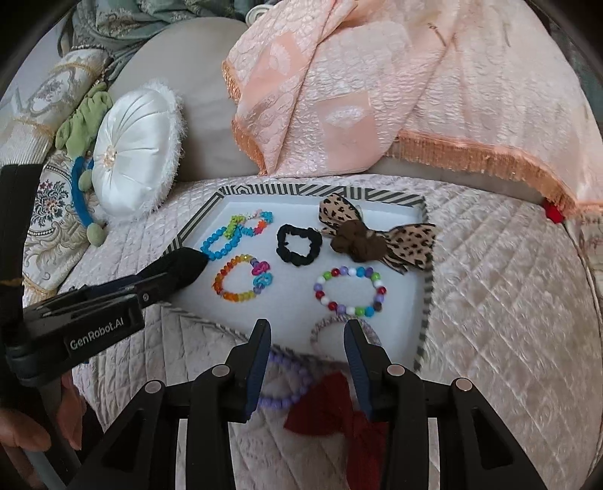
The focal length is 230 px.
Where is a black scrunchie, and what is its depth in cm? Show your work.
Location: (312, 235)
Edges: (277, 243), (320, 249)
Size in pixels = sqrt((320 - 277)**2 + (249 - 243)**2) = 43 px
True size ~ 5.5 cm
Depth = focal length * true size / size in pixels = 230 * 5.5 / 43 = 29.4 cm
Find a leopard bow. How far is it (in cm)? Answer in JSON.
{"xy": [405, 245], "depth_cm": 23.0}
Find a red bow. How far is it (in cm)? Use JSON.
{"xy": [325, 411], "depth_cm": 14.8}
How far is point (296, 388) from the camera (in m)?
0.182
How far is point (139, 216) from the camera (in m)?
0.449
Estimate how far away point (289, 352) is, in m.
0.176
